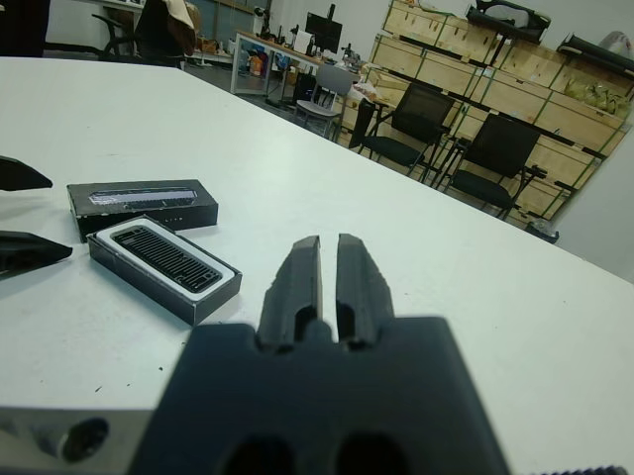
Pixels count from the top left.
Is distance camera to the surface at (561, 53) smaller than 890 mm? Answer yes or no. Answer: no
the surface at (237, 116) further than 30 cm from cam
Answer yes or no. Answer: yes
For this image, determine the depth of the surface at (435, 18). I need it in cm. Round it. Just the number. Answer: 246
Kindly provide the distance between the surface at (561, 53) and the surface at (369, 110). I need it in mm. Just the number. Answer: 1431
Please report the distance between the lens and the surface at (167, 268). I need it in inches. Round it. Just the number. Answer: 8
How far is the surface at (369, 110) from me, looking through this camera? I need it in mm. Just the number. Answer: 2287
